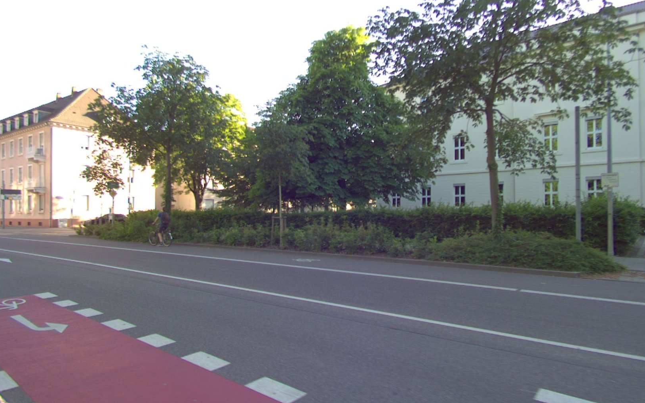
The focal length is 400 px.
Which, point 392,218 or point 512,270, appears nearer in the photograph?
point 512,270

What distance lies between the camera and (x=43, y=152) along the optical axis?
42.9m

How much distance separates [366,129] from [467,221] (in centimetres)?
1039

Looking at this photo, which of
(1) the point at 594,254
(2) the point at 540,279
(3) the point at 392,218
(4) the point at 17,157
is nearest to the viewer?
(2) the point at 540,279

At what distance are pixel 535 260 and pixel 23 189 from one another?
178ft

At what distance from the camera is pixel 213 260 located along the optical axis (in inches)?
508

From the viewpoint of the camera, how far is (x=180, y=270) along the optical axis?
408 inches

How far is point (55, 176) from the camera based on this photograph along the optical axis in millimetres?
41946

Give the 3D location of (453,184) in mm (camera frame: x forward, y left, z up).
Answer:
(34228, -11240, 1384)

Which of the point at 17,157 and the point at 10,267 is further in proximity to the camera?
the point at 17,157

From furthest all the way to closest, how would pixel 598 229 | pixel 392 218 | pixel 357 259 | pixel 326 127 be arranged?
pixel 326 127 > pixel 392 218 > pixel 598 229 > pixel 357 259

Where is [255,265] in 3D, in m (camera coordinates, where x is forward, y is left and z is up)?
(11.36, 1.93, -1.81)

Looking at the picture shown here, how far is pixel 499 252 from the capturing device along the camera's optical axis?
11.3 m

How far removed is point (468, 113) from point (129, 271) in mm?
11152

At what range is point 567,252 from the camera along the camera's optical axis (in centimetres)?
1055

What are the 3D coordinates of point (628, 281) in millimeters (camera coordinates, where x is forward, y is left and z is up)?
(9157, -6887, -1761)

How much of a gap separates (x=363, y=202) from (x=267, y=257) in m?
12.1

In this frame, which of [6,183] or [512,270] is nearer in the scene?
[512,270]

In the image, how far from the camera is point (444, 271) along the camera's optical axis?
1048 cm

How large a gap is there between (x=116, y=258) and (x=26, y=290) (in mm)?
5952

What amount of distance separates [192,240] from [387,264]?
1239cm

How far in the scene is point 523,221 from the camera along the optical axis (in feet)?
52.8

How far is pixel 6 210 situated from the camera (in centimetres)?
4873
